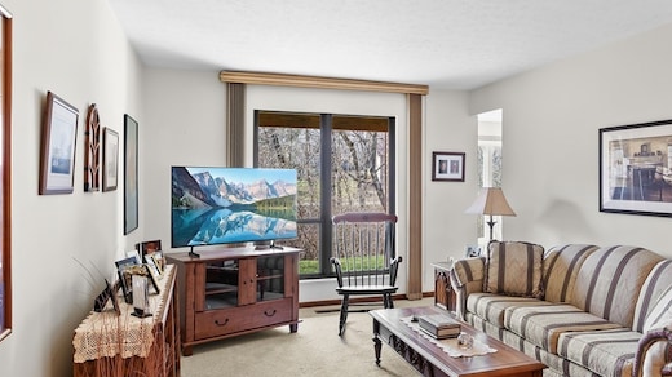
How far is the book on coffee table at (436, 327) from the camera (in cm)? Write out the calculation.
Edge pixels: (416, 319), (460, 333)
Physical size ≈ 29.1 cm
Size in pixels = √((460 − 416)² + (333 − 319)²) = 46 px
Focal length ≈ 540 px
Distance = focal length × physical size / size in pixels = 540 × 29.1 / 46 = 341.6 cm
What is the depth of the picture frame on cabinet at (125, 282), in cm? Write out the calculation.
Edge pixels: (125, 257), (131, 302)
Physical size ≈ 22.4 cm
Size in pixels = √((131 − 125)² + (302 − 257)²) = 45 px
Distance = focal length × physical size / size in pixels = 540 × 22.4 / 45 = 268.8 cm
